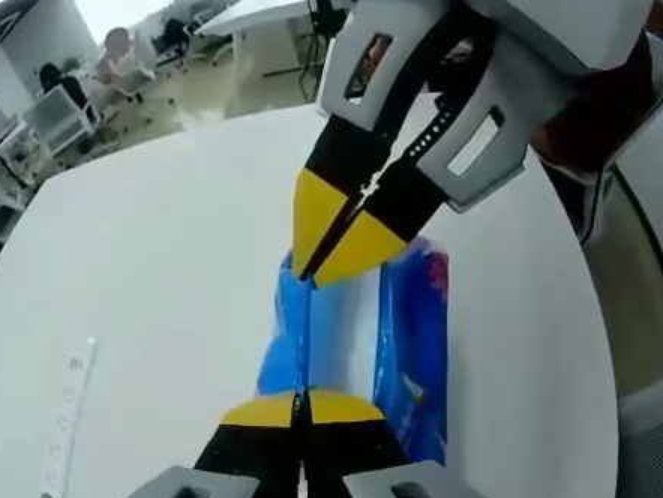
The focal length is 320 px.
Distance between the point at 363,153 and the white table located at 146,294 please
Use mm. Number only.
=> 341
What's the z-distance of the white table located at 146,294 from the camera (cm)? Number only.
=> 33.6
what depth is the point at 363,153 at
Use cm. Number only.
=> 10.4
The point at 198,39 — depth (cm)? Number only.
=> 319.9
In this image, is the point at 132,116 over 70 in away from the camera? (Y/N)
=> Y
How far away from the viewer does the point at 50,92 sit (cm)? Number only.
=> 150.5
